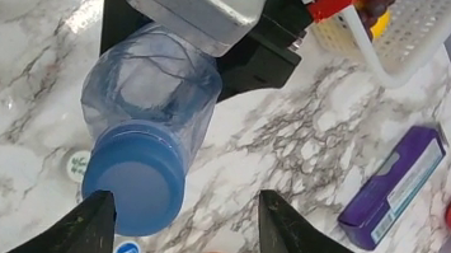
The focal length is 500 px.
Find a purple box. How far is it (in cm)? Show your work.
Location: (389, 191)
Endpoints: (378, 171), (412, 198)
Apparent span = sqrt((412 - 378)**2 + (198 - 171)**2) = 43 px
Real span ~ 5.7 cm
Depth = focal length * real span / apparent span = 500 * 5.7 / 43 = 66.3 cm
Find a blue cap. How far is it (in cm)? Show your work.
Location: (135, 165)
Endpoints: (118, 233), (151, 133)
Apparent span = sqrt((151 - 118)**2 + (233 - 133)**2) = 105 px
Real span ~ 3.5 cm
Depth = focal length * real span / apparent span = 500 * 3.5 / 105 = 16.7 cm
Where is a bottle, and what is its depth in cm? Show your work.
Location: (153, 90)
Endpoints: (83, 110), (197, 149)
Apparent span = sqrt((197 - 83)**2 + (149 - 110)**2) = 120 px
Real span ~ 4.9 cm
Depth = focal length * real span / apparent span = 500 * 4.9 / 120 = 20.4 cm
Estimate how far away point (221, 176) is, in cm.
53.7
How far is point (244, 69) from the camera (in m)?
0.228
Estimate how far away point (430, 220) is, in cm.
77.5
